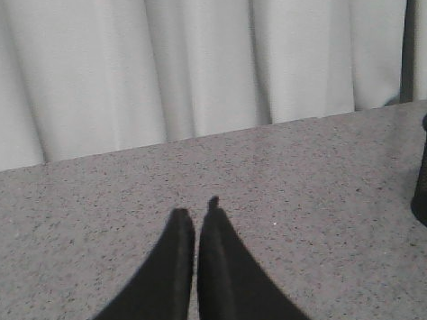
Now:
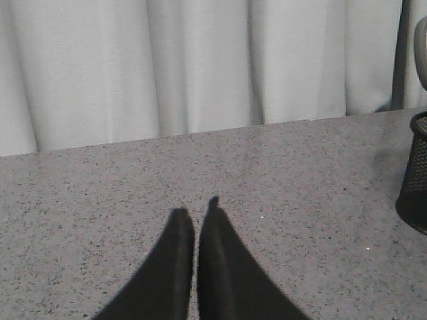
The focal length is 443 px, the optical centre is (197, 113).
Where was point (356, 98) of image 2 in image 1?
[364, 91]
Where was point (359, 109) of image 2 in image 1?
[368, 102]
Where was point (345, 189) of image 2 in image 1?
[358, 190]
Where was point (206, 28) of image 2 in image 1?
[210, 30]
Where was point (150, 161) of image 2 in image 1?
[159, 168]
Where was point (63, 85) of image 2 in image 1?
[68, 94]
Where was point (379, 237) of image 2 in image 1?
[396, 240]
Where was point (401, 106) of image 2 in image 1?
[411, 98]
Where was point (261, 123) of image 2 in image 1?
[269, 123]
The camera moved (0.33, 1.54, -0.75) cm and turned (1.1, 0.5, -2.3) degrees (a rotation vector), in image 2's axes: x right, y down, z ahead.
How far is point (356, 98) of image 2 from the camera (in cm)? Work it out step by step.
Match in image 1: (364, 91)
Lens distortion: small
With the camera's turn undone = (364, 91) rotated by (-1.1, -0.5, 2.3) degrees = (360, 106)
Disparity in y = 106 - 98 = 8 px, too small to triangulate
Estimated depth ≈ 70.2 cm
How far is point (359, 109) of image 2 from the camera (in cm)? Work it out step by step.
Match in image 1: (368, 102)
Lens distortion: small
With the camera's turn undone = (368, 102) rotated by (-1.1, -0.5, 2.3) degrees = (364, 117)
Disparity in y = 117 - 109 = 8 px, too small to triangulate
Estimated depth ≈ 71.1 cm
